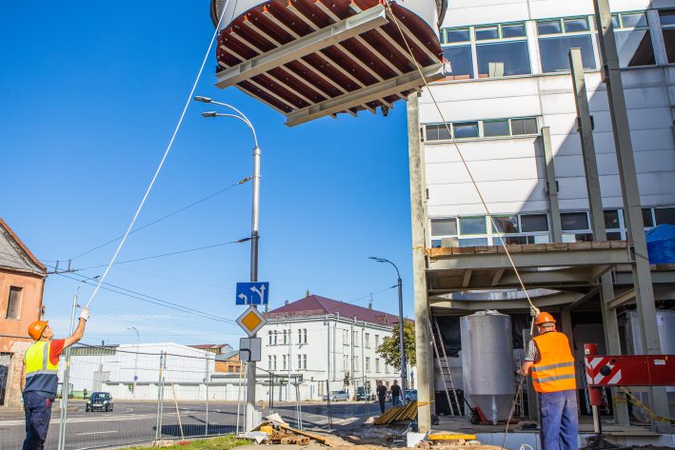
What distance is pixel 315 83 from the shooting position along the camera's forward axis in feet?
30.8

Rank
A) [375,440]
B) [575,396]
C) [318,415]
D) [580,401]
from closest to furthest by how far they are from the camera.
[575,396], [375,440], [580,401], [318,415]

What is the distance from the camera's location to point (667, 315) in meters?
14.7

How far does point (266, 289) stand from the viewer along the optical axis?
13450 millimetres

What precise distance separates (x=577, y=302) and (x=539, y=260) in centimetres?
524

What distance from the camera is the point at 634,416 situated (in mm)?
14874

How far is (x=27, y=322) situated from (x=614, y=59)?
33745 mm

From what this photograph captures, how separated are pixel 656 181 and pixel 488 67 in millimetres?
7267

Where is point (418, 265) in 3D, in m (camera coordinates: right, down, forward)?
(1.71, 0.86, 12.65)

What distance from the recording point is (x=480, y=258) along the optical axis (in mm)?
12850

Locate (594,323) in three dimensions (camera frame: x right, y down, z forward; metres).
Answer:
(8.25, 3.17, 19.43)

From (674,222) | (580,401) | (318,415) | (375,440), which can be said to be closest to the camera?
(375,440)

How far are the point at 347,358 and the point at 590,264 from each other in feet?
194

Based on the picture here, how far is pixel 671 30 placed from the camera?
22619 millimetres

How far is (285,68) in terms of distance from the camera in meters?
8.80

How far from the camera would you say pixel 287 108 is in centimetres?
1028

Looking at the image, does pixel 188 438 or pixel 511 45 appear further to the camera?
pixel 511 45

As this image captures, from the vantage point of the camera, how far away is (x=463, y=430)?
12.9 metres

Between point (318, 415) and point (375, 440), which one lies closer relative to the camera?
point (375, 440)

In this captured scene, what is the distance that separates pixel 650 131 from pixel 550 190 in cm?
471

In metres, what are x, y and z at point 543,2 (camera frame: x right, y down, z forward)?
(7.95, -8.63, 22.98)

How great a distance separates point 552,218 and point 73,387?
15.9 m
